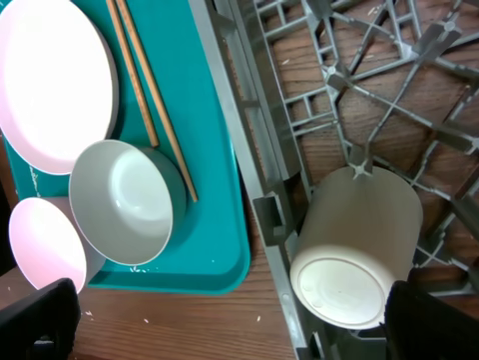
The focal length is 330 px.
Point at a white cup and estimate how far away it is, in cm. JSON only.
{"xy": [352, 265], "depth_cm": 15.8}
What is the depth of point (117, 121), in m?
0.336
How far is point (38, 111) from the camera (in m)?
0.373
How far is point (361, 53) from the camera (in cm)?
22.5
